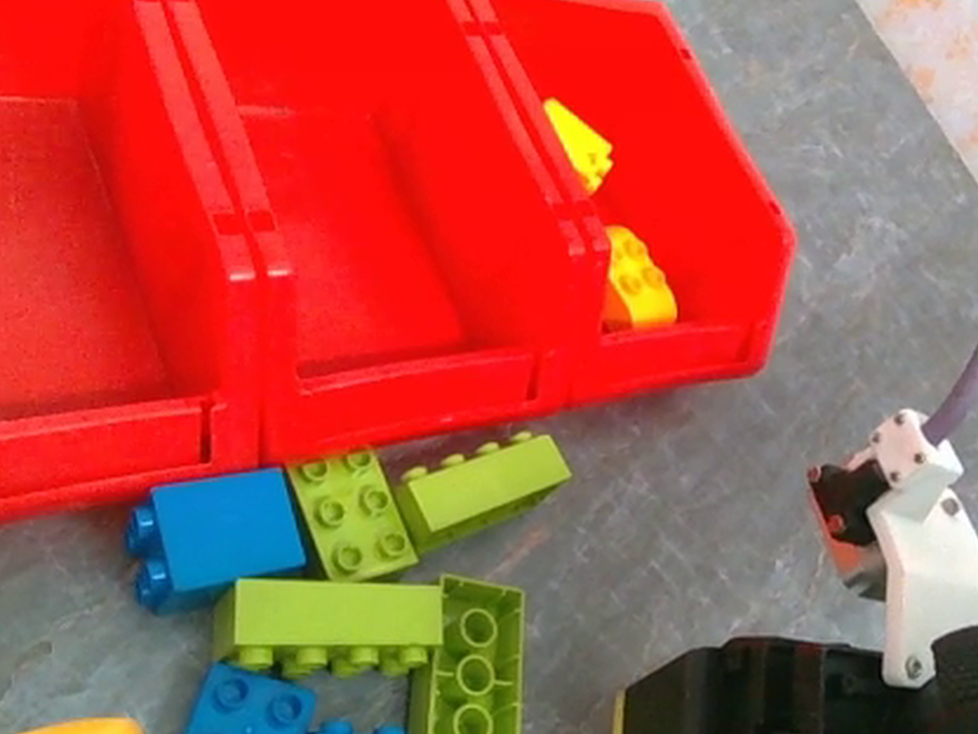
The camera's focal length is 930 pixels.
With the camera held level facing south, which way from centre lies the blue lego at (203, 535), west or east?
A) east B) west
A
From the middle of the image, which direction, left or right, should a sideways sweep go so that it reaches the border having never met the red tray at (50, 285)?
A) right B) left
A
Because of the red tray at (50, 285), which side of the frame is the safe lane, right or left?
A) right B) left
A
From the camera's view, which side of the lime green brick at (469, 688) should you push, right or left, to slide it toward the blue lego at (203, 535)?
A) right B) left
A
